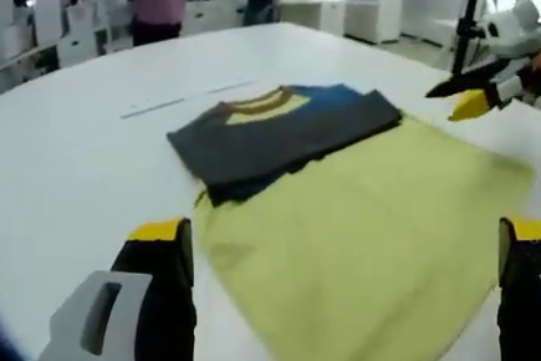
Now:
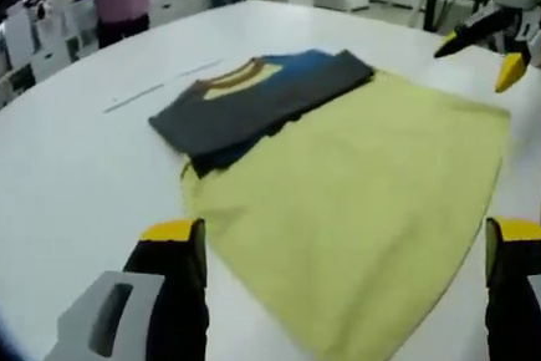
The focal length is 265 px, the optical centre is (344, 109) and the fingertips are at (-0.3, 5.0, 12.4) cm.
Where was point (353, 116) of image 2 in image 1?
[378, 162]
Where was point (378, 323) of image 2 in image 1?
out of view
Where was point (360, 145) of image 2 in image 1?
[381, 193]
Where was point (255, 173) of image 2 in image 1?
[271, 211]
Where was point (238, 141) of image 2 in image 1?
[257, 174]
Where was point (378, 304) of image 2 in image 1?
[382, 354]
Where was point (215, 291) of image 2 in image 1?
[217, 323]
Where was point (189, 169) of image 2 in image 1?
[204, 198]
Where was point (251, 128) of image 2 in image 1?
[273, 163]
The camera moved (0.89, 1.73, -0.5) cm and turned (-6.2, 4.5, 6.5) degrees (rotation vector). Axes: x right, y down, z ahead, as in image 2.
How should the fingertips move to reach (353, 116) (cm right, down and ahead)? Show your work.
Same point in image 1: (378, 162)
Lens distortion: small
With the camera's turn undone = (378, 162) rotated by (6.2, -4.5, -6.5) degrees = (361, 130)
Disparity in y = 130 - 116 = 14 px
Pixels from centre = 130 - 109 = 21 px
Depth = (focal length * move down - pixels from centre * move ahead) / disparity = (265 * 1.73 - 21 * (-0.5)) / 14 = (458.45 - (-10.5)) / 14 = 468.95 / 14 = 33.5 cm
Right of the camera = (x - centre x) * depth / focal length = (353 - 344) * 33.5 / 265 = 1.1 cm
Down from the camera = (y - centre y) * depth / focal length = (116 - 109) * 33.5 / 265 = 0.9 cm
Offset = (right, down, depth) - fingertips = (1.1, 0.9, 33.5) - (-0.3, 5.0, 12.4) = (1.4, -4.1, 21.1) cm
Between the fingers? no
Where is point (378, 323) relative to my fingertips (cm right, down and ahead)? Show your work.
Same point in image 1: out of view, so can't triangulate
Depth: about 13.0 cm
Right of the camera: about 2.2 cm
Down from the camera: about 14.0 cm
Offset = (right, down, depth) - fingertips = (2.2, 14.0, 13.0) - (-0.3, 5.0, 12.4) = (2.5, 9.0, 0.6) cm
Between the fingers? no
